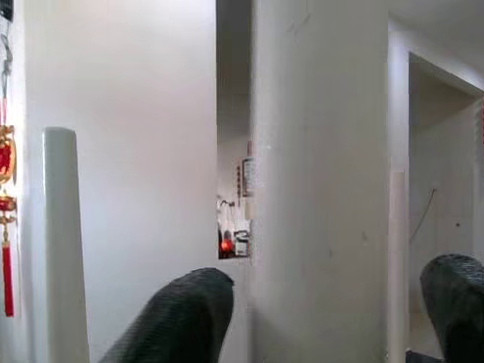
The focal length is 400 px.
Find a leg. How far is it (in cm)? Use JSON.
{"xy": [318, 235], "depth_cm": 8.3}
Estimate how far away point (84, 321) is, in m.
0.44
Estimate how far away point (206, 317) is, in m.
0.09
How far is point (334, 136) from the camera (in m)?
0.08
